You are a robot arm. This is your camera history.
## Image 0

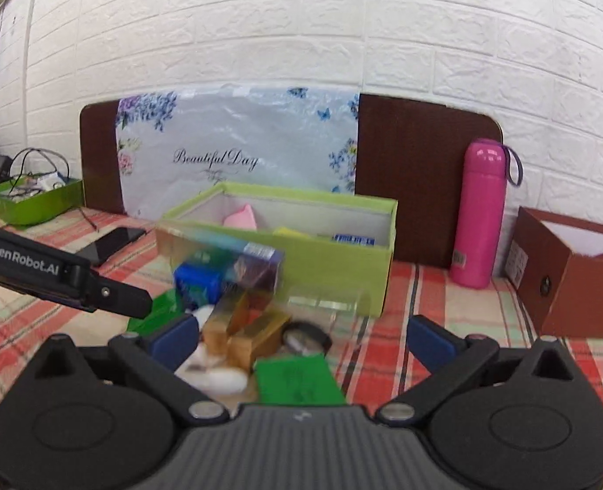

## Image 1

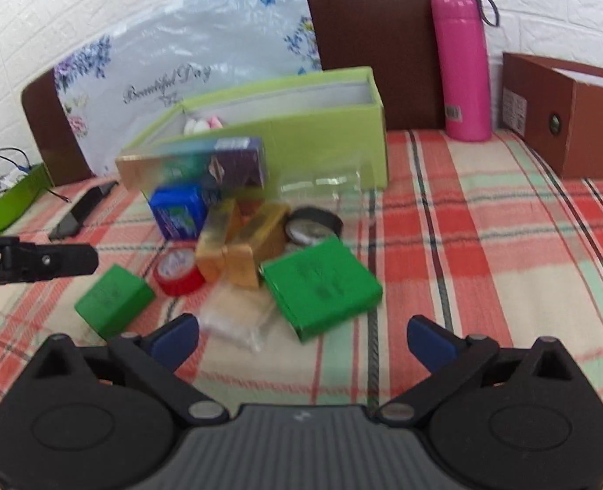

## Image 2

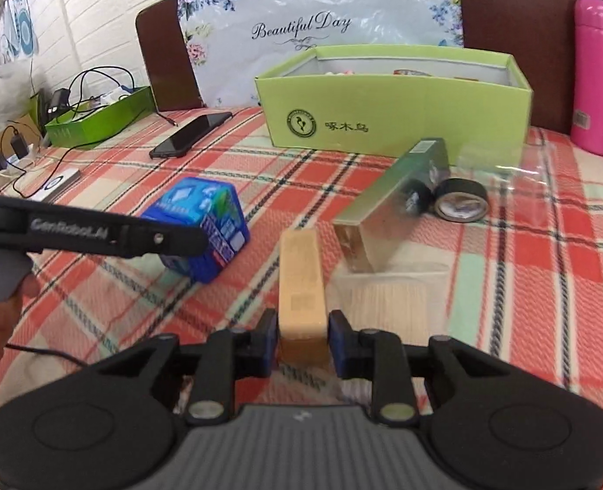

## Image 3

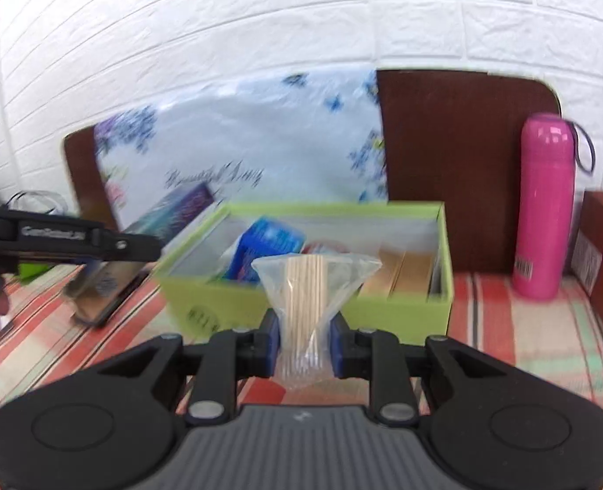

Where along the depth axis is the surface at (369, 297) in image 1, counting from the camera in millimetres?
approximately 199 millimeters
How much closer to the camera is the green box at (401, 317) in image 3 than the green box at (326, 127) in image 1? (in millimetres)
41 millimeters
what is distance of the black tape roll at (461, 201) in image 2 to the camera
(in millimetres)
approximately 223 millimeters
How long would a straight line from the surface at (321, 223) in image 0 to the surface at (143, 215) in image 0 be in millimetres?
approximately 385 millimeters
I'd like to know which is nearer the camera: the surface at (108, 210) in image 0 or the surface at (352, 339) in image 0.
the surface at (352, 339) in image 0
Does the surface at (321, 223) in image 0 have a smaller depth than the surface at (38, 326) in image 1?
no
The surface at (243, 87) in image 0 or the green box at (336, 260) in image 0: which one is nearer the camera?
the green box at (336, 260) in image 0
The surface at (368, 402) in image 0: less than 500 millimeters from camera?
yes
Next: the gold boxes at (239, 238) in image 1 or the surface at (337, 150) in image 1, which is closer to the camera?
the gold boxes at (239, 238) in image 1
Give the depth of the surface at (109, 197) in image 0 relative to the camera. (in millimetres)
approximately 636 millimeters
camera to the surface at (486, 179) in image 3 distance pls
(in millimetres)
approximately 315 millimeters
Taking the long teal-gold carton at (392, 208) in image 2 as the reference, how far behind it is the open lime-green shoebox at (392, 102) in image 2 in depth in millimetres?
approximately 64 millimeters
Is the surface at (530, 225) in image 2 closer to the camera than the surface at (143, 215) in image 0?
yes
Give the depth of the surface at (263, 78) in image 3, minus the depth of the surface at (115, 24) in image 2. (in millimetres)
-212 millimeters
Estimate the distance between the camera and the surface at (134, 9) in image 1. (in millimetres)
approximately 362 millimeters
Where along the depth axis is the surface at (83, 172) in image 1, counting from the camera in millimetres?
approximately 553 millimeters
